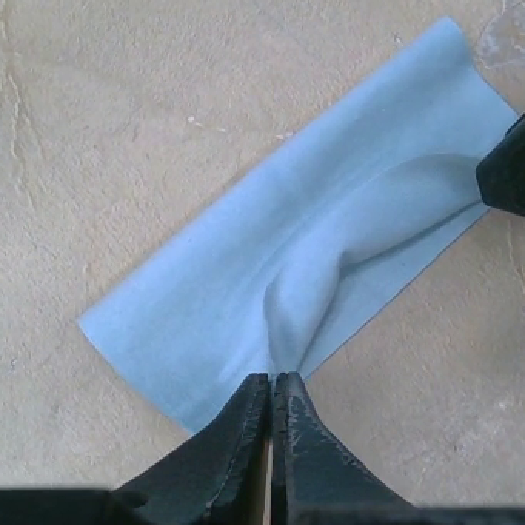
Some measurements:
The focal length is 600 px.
In this picture, how far from the camera is the light blue cloth?
Options: 16.9cm | 28.3cm
Answer: 16.9cm
Length of the light blue cloth?
Options: 8.2cm | 22.9cm | 13.7cm
Answer: 13.7cm
Edge to edge, how wide is the light blue cloth?
Options: 5.4cm | 11.9cm
Answer: 5.4cm
